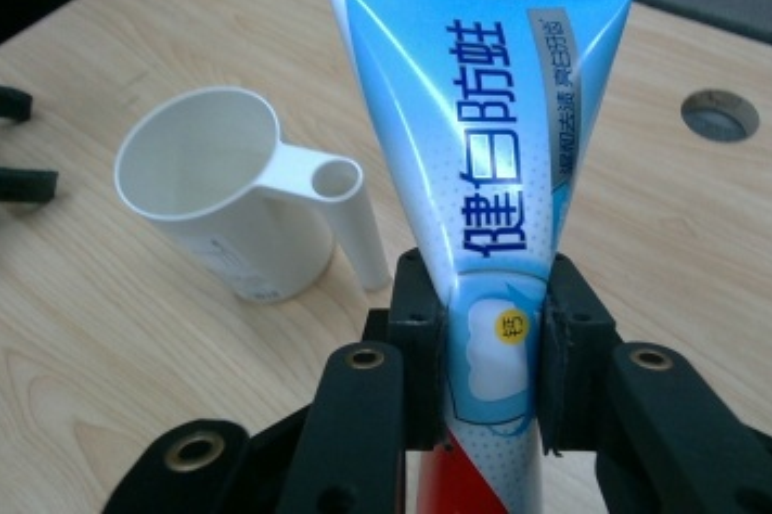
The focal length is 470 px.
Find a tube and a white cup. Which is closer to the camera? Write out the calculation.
Tube: at (482, 66), depth ≈ 8.3 cm
White cup: at (250, 196), depth ≈ 19.4 cm
Compare the depths: 8.3 < 19.4
Closer to the camera: tube
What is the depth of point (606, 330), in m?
0.075
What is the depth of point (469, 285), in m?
0.082
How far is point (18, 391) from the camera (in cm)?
26.1
